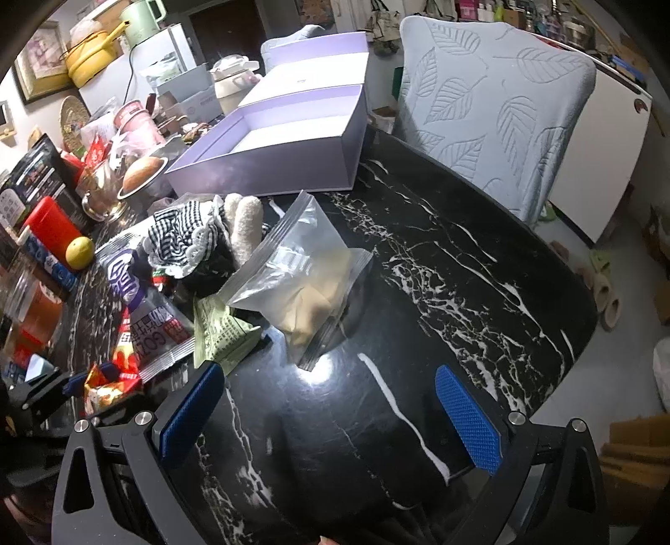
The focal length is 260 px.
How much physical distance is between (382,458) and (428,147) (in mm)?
553

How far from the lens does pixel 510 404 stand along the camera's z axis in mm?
110

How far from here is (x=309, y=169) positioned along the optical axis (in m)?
0.223

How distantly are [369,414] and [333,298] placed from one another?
0.069 meters

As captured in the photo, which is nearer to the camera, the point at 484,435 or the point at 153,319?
the point at 484,435

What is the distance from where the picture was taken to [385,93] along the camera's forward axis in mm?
1711

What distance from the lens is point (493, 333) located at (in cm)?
13.6

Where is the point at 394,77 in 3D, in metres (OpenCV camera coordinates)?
(0.521, -1.680, 1.532)

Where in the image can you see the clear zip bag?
(310, 277)

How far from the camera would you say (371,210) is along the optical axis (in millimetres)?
214

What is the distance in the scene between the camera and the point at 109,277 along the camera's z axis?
5.68 inches

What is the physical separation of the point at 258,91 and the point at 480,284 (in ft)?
1.574

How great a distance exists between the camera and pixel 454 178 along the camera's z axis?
0.736 feet

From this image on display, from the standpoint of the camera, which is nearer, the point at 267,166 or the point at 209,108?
the point at 267,166

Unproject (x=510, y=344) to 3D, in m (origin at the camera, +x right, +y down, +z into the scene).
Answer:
(0.112, 0.036, 0.129)

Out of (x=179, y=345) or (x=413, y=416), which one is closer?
(x=413, y=416)

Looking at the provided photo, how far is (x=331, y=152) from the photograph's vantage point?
204 mm

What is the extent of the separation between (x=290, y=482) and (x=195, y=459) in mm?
67
